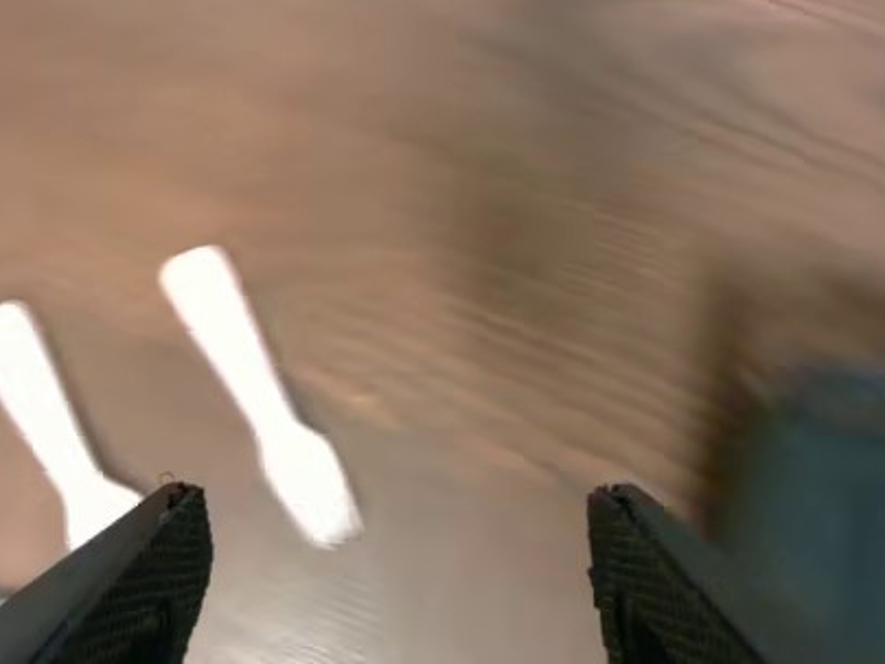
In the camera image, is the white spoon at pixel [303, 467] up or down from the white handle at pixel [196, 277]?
Down.

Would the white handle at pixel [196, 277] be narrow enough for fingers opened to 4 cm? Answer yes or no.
Yes.

